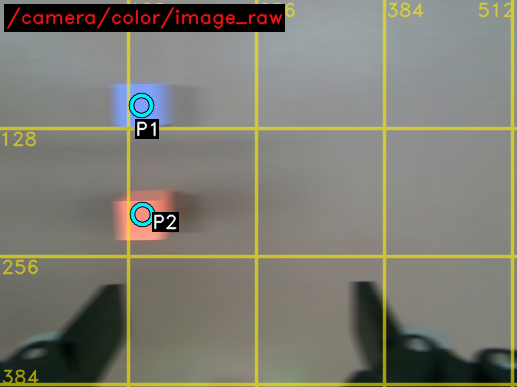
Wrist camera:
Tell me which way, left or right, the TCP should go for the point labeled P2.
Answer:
left
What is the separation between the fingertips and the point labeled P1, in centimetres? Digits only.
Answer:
42
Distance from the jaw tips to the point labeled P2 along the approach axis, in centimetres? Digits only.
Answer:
39
